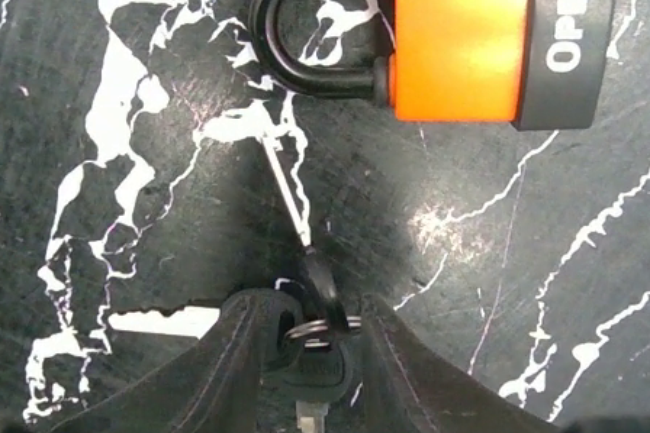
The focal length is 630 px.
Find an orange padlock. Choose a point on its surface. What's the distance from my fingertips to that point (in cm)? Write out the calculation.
Where the fingertips would meet: pixel (284, 304), depth ≈ 14.9 cm
Orange padlock: pixel (463, 9), depth ≈ 12.1 cm
Ahead = object depth - fingertip depth = 12.1 - 14.9 = -2.8 cm
Right of the fingertips ≈ 3.6 cm
Down from the fingertips ≈ -6.0 cm
Total distance = sqrt(ahead^2 + right^2 + down^2) = sqrt((-2.8)^2 + 3.6^2 + (-6.0)^2) = 7.5 cm
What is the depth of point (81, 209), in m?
0.162
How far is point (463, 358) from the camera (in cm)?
17.7
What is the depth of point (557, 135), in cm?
15.3
